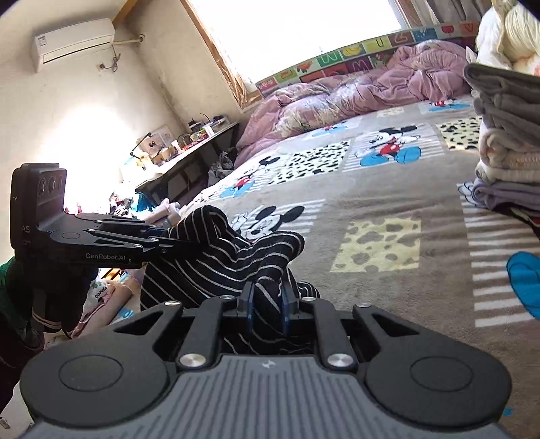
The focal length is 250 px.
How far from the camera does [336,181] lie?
2.121 ft

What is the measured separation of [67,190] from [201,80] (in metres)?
1.43

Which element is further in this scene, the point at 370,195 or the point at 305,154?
the point at 305,154

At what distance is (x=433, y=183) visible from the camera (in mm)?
433

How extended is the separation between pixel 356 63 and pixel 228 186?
1.18 m

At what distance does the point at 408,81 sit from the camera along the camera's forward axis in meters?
1.02

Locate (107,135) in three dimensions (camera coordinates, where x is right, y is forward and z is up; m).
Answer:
(-1.298, 1.647, 0.749)

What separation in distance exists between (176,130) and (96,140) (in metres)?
0.85

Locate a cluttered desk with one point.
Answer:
(189,149)

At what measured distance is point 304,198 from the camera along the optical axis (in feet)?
2.12

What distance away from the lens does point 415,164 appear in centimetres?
52.6

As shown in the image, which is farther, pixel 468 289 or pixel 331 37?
pixel 331 37

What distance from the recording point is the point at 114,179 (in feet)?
5.54

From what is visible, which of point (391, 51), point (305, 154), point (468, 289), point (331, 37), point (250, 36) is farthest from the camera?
point (250, 36)

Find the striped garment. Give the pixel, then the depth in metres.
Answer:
(215, 263), 0.203 metres

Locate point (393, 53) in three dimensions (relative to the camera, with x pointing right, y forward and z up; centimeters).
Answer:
(78.9, 114.1, 108.9)

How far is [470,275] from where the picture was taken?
0.24 meters

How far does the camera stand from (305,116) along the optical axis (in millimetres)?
1351

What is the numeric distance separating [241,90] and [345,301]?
196.1cm
